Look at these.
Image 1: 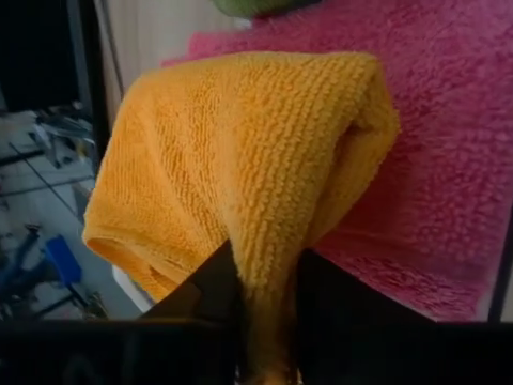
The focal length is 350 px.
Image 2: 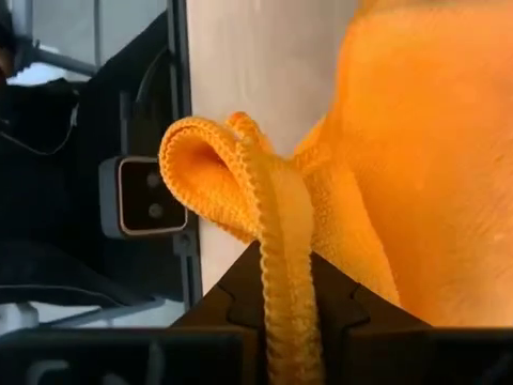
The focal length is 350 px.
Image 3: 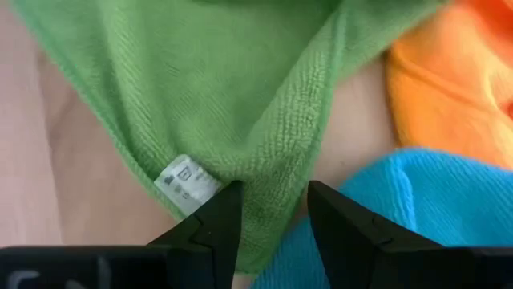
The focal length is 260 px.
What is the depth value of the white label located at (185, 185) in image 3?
The camera is separated from the white label located at (185, 185) in image 3 by 10 cm.
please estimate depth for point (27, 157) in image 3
Point (27, 157) in image 3 is at a depth of 11 cm.
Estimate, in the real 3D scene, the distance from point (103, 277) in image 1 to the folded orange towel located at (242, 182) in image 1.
Measured in 3D, the distance from point (103, 277) in image 1 to the folded orange towel located at (242, 182) in image 1 is 363 cm.
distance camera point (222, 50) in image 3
From where the picture was taken, point (222, 50) in image 3 is about 12 cm away.
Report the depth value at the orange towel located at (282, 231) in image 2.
The camera is separated from the orange towel located at (282, 231) in image 2 by 9 cm.
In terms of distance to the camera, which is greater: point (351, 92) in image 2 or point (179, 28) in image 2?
Depth comparison of point (351, 92) in image 2 and point (179, 28) in image 2: the farther is point (179, 28) in image 2.
